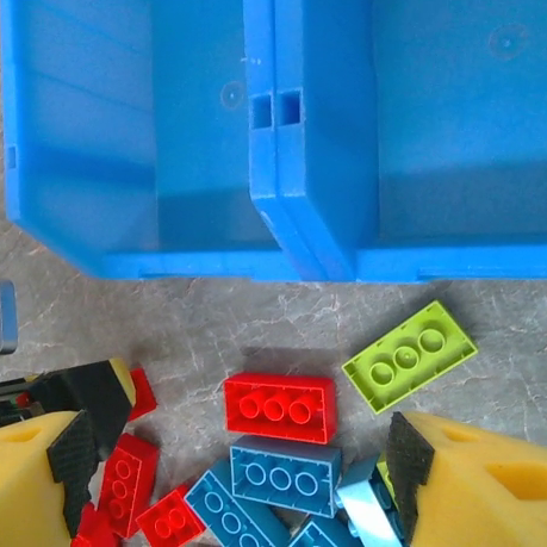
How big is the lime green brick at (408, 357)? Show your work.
Physical size ≈ 6.4 cm
Opposite edges: (358, 391), (458, 325)
Apparent size = √((458 - 358)² + (391 - 325)²) = 120 px
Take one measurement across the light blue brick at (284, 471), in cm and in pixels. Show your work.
Physical size ≈ 3.6 cm
Opposite edges: (280, 505), (288, 442)
Apparent size = √((288 - 280)² + (505 - 442)²) = 64 px
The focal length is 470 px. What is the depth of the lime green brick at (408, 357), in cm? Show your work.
Depth = focal length × physical size / apparent size = 470 × 6.4 / 120 = 25.1 cm
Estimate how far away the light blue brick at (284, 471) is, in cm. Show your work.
Depth = focal length × physical size / apparent size = 470 × 3.6 / 64 = 26.4 cm
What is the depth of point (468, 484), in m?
0.06
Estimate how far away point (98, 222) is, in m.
0.28
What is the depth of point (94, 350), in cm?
36.6
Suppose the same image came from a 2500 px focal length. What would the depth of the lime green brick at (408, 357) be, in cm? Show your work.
Depth = focal length × physical size / apparent size = 2500 × 6.4 / 120 = 133.3 cm
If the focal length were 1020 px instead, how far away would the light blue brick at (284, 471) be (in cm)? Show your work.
Depth = focal length × physical size / apparent size = 1020 × 3.6 / 64 = 57.4 cm
